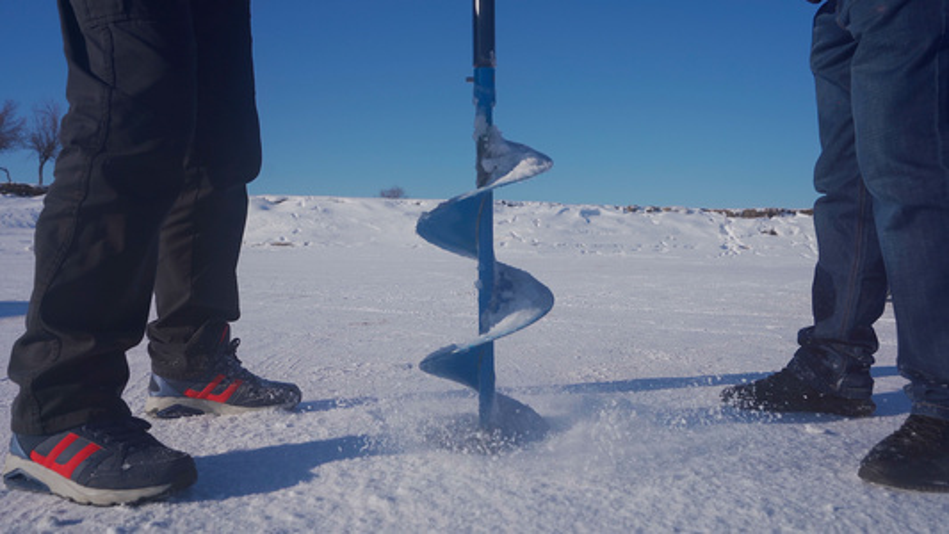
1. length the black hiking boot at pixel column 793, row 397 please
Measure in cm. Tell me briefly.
That's around 30 centimeters.
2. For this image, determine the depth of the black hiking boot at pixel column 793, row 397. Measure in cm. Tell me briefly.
It's 153 centimeters away.
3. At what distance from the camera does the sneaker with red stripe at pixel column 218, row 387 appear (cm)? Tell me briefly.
149 centimeters or so.
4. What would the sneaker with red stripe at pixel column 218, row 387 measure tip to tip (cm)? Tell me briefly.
Roughly 27 centimeters.
